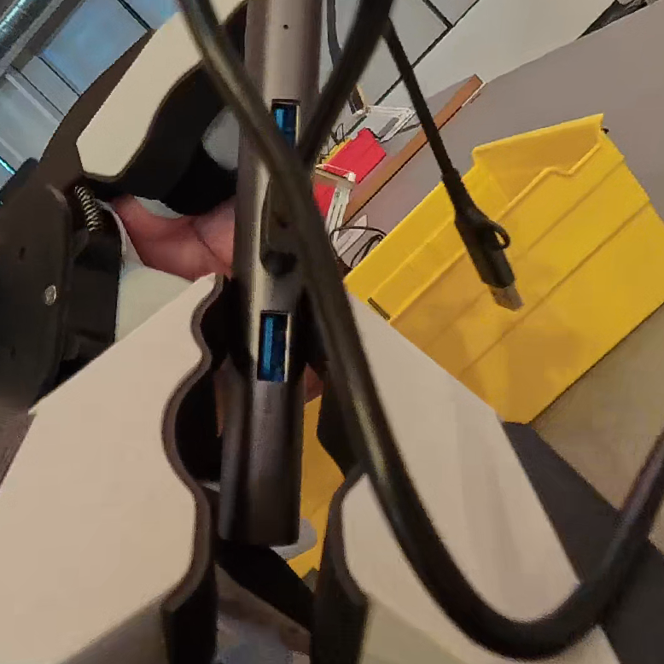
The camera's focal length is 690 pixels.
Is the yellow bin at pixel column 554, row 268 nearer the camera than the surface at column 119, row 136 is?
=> no
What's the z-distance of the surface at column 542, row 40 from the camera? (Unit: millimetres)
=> 5186
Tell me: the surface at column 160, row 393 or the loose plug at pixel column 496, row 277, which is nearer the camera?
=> surface at column 160, row 393
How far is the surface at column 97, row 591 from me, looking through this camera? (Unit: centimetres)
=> 6.8
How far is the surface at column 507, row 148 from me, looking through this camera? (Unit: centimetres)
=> 49.9
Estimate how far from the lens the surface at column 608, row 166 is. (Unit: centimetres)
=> 36.6
